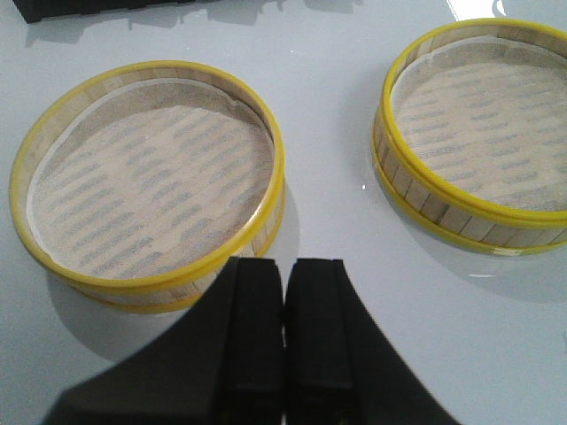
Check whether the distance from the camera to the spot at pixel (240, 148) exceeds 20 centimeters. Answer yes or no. Yes.
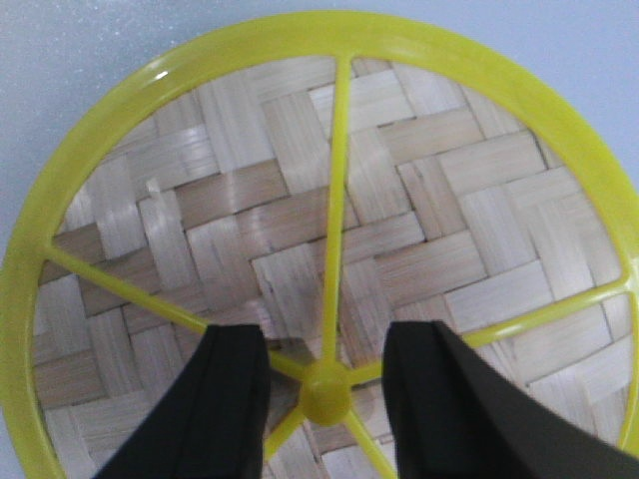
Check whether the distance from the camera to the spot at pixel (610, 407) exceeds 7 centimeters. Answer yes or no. Yes.
